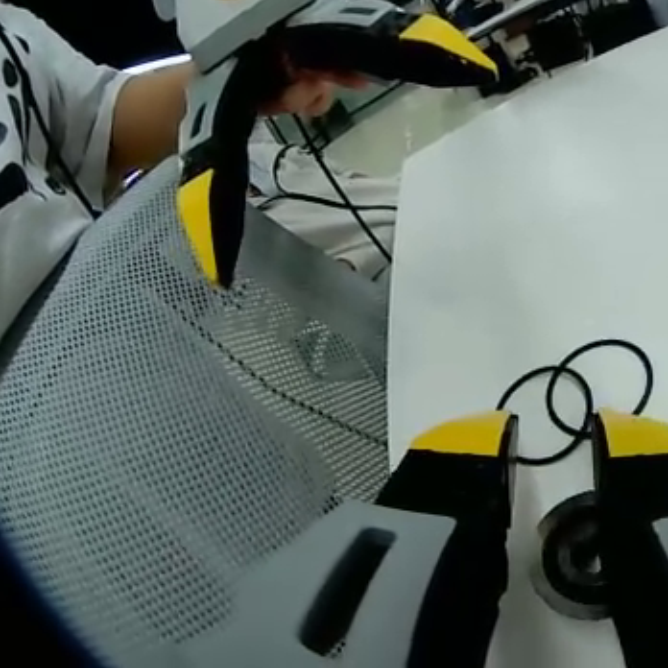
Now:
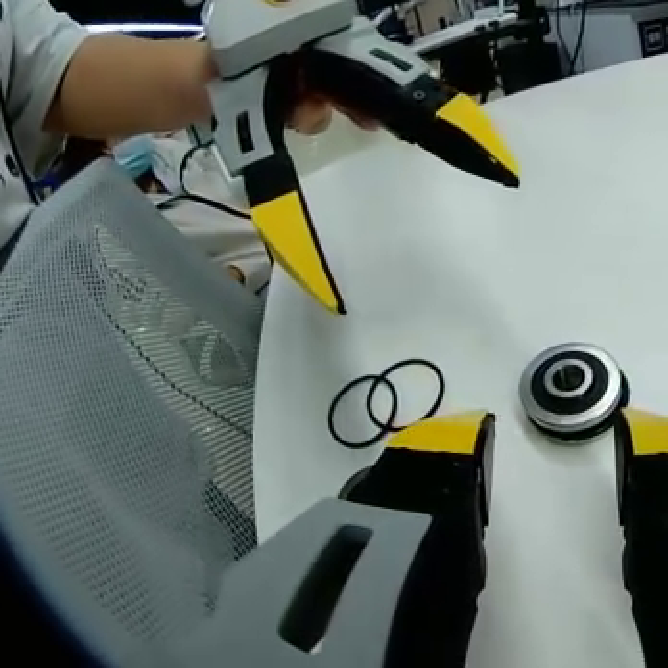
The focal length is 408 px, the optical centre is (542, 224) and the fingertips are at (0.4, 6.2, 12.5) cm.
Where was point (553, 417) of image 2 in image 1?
out of view
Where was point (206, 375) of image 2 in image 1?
[322, 376]
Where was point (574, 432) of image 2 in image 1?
out of view
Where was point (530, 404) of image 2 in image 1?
out of view
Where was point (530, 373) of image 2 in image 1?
out of view
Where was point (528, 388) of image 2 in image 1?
out of view
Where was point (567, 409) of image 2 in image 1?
out of view
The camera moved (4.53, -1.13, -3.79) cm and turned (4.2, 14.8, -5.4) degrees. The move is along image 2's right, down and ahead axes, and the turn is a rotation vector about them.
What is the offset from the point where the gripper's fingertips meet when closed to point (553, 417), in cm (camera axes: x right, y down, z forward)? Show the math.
In image 1: out of view, so can't triangulate
Depth ≈ 14.2 cm
Right of the camera ≈ 0.4 cm
Down from the camera ≈ 7.3 cm
From the fingertips = (right, down, depth) - fingertips = (0.4, 7.3, 14.2) - (0.4, 6.2, 12.5) = (0.0, 1.1, 1.7) cm
Between the fingers? no
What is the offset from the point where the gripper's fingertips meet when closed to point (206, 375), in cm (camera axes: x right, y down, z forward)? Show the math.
In image 1: (322, 376)
Lens distortion: too large to triangulate
Depth ≈ 18.4 cm
Right of the camera ≈ -21.9 cm
Down from the camera ≈ 9.9 cm
From the fingertips = (right, down, depth) - fingertips = (-21.9, 9.9, 18.4) - (0.4, 6.2, 12.5) = (-22.3, 3.7, 5.9) cm
Between the fingers? no
